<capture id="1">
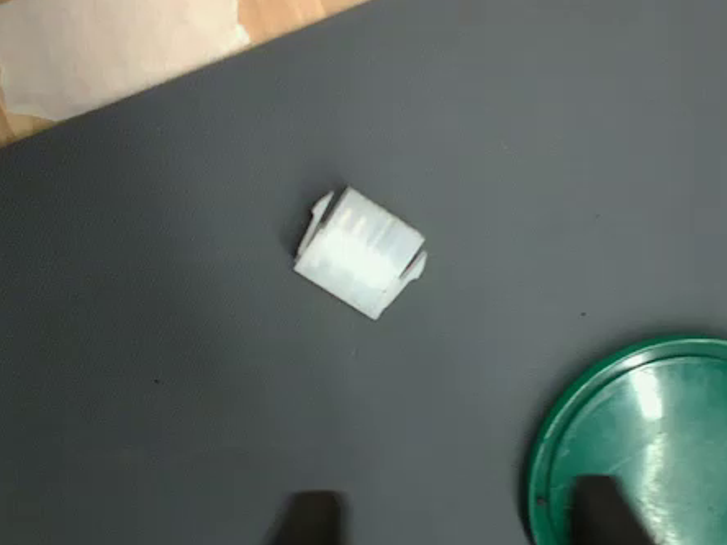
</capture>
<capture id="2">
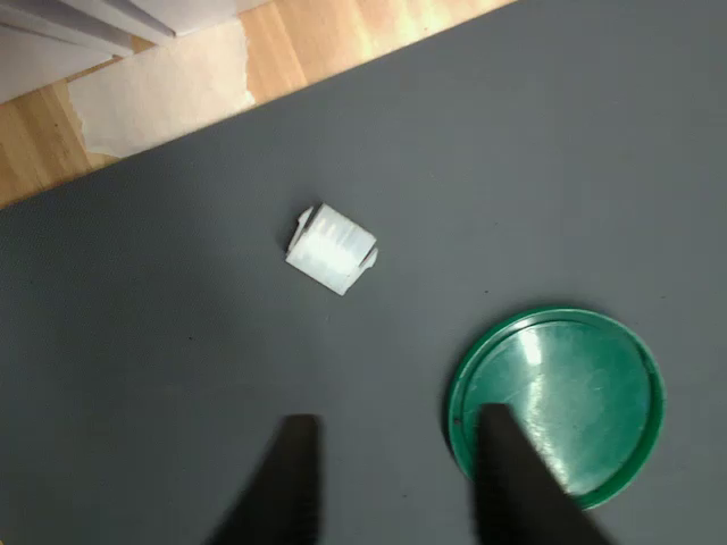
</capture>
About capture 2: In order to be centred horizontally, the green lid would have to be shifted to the left.
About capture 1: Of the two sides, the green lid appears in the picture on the right.
